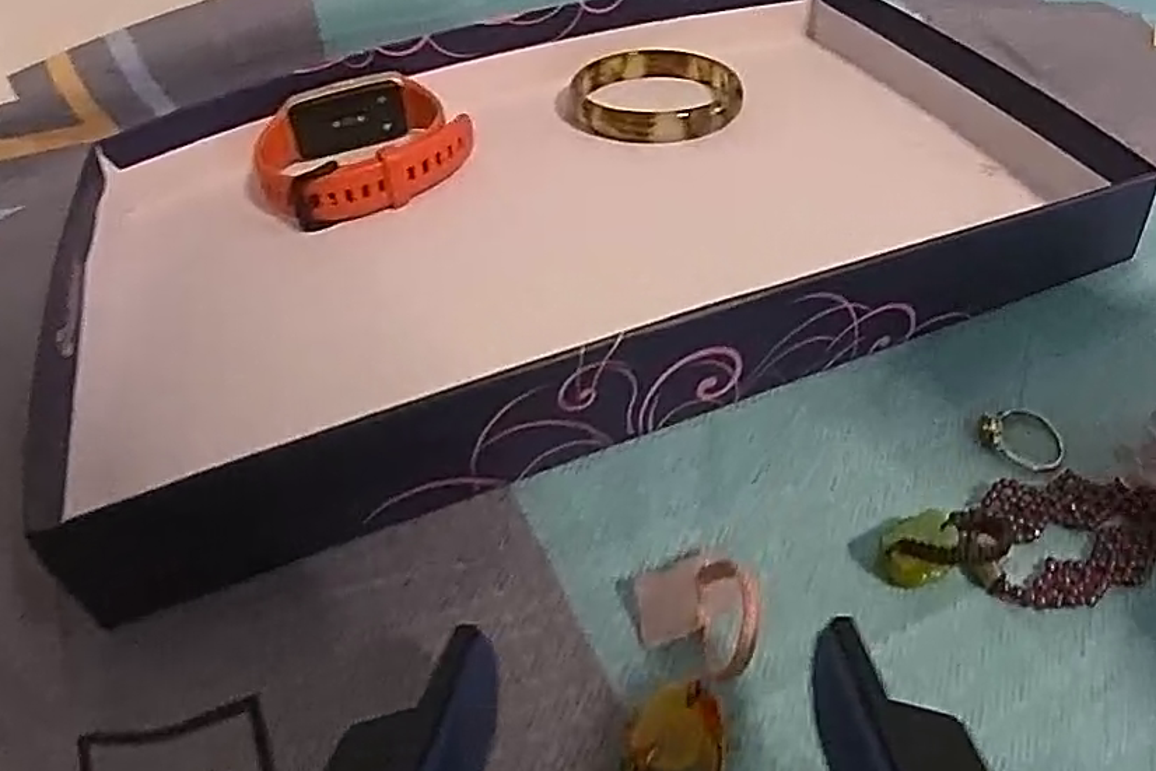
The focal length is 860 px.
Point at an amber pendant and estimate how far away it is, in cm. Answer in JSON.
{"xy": [673, 756], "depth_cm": 12.9}
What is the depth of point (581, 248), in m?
0.23
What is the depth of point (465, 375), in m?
0.20
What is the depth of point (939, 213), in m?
0.25
